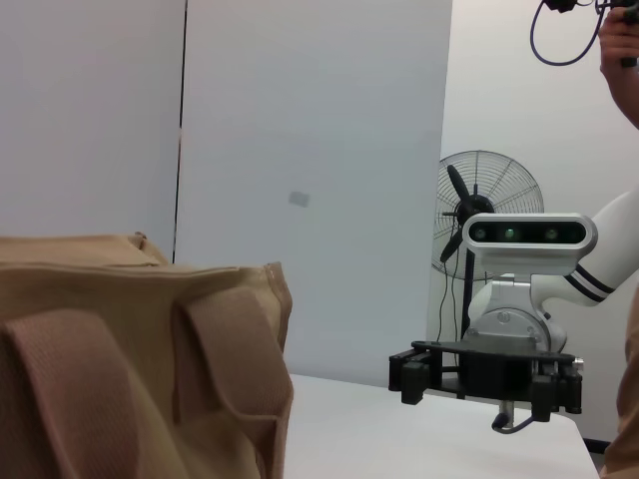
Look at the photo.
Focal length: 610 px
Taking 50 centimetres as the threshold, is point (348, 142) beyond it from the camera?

yes

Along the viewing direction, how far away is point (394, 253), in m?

0.877 metres

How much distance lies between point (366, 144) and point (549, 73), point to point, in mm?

2204 millimetres

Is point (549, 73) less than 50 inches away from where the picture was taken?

no

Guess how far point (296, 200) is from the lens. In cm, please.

91.6 centimetres

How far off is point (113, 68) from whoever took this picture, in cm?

78.5 centimetres

